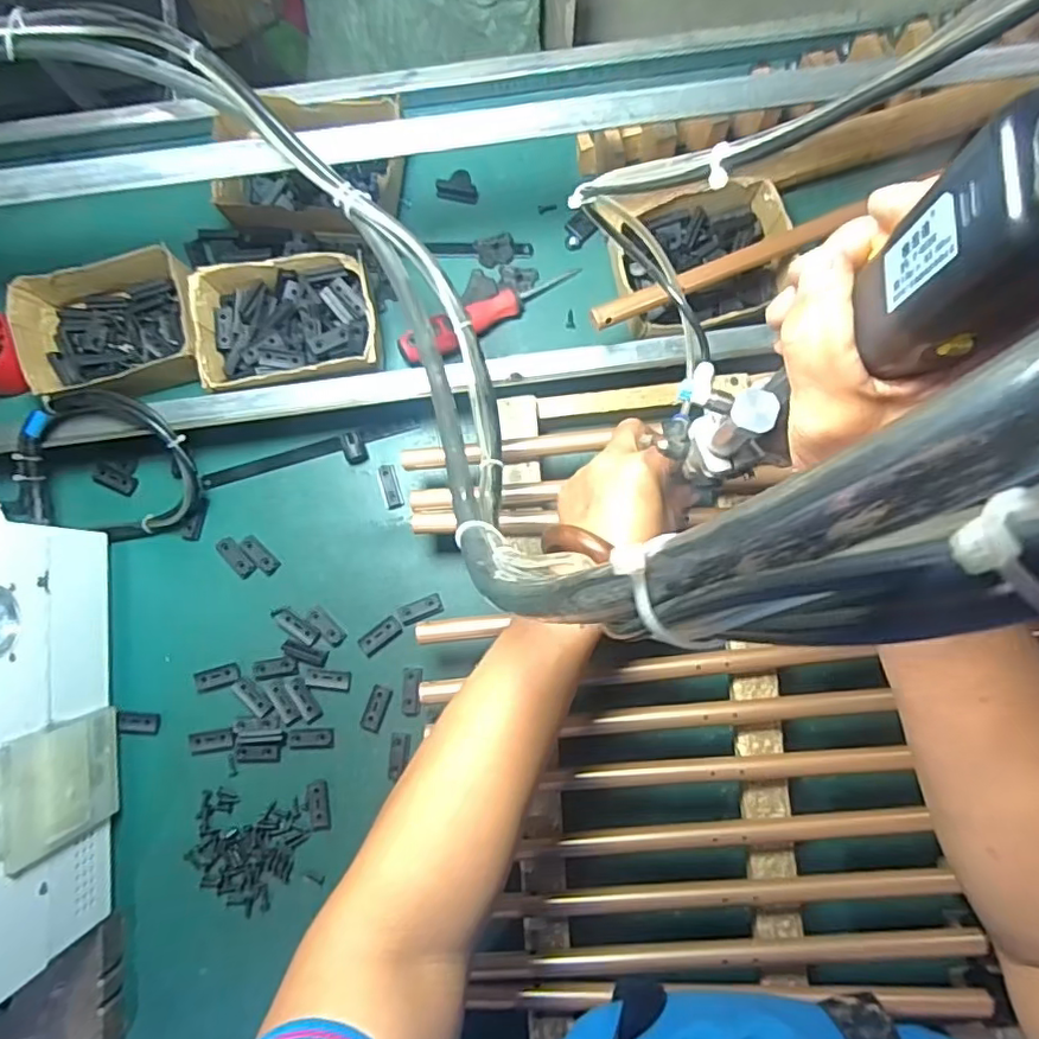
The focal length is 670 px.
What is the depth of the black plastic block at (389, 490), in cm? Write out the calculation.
Edge pixels: (383, 464), (397, 510)
Actual size: about 3.9 cm
Size in the image = sqrt((397 - 383)^2 + (510 - 464)^2) = 48 px
Depth = focal length * actual size / size in the image = 670 * 3.9 / 48 = 54.4 cm
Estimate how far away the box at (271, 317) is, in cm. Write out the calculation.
Edge pixels: (193, 331), (376, 307)
Actual size: about 15.1 cm
Size in the image = sqrt((376 - 193)^2 + (331 - 307)^2) = 185 px
Depth = focal length * actual size / size in the image = 670 * 15.1 / 185 = 54.7 cm
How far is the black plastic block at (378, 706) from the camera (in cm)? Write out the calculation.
Edge pixels: (384, 686), (367, 732)
Actual size: about 4.0 cm
Size in the image = sqrt((384 - 367)^2 + (732 - 686)^2) = 49 px
Depth = focal length * actual size / size in the image = 670 * 4.0 / 49 = 54.7 cm
